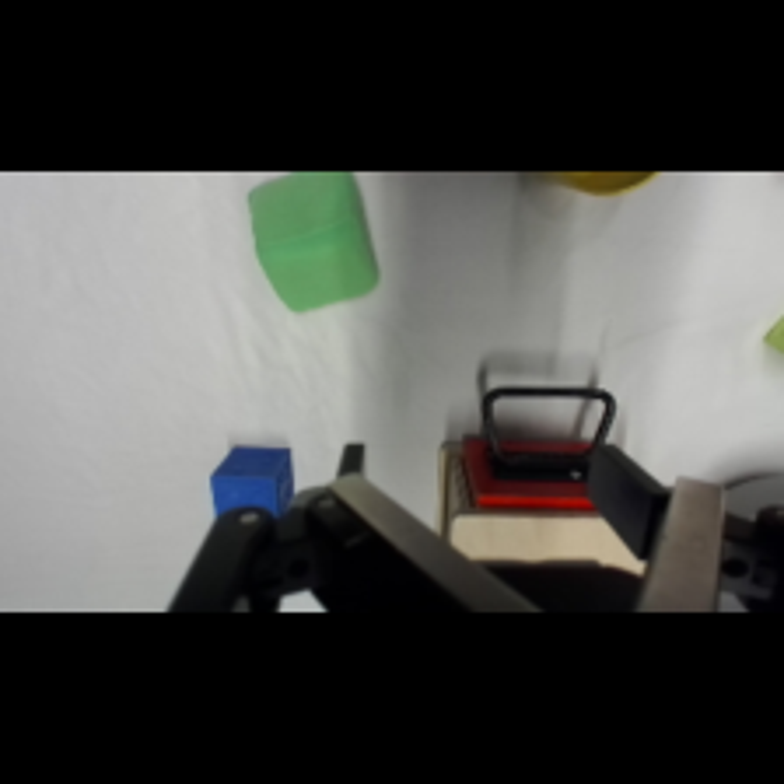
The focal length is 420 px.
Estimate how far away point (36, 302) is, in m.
0.368
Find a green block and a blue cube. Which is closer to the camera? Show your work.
Green block: at (313, 239), depth ≈ 29.9 cm
Blue cube: at (250, 481), depth ≈ 36.8 cm
Depths: 29.9 < 36.8
Closer to the camera: green block
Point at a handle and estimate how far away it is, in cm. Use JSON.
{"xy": [547, 428], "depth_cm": 39.6}
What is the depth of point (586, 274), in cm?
34.4
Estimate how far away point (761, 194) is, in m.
0.319
